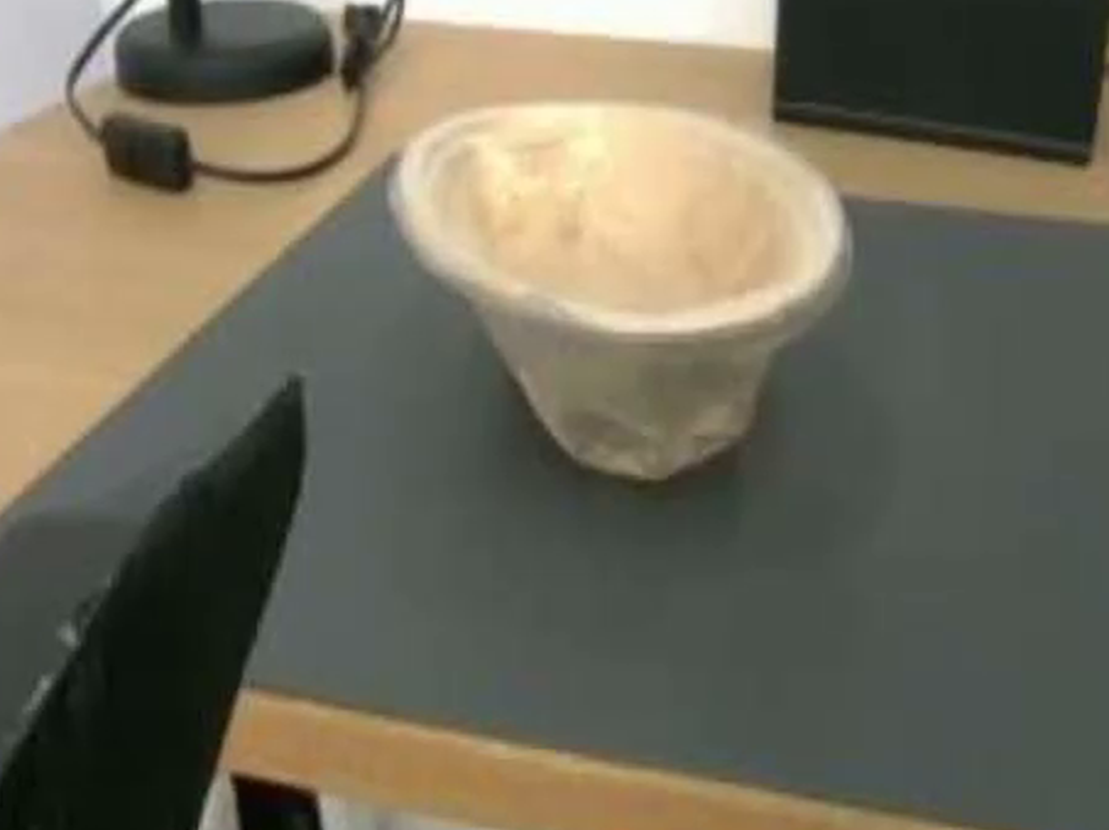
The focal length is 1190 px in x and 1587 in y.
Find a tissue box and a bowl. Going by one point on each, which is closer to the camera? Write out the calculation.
Tissue box: at (941, 35), depth ≈ 70.7 cm
Bowl: at (640, 250), depth ≈ 50.4 cm
Compare the depths: 50.4 < 70.7
Answer: bowl
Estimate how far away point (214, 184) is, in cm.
65.4
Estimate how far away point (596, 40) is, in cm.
91.7
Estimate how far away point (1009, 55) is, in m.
0.70
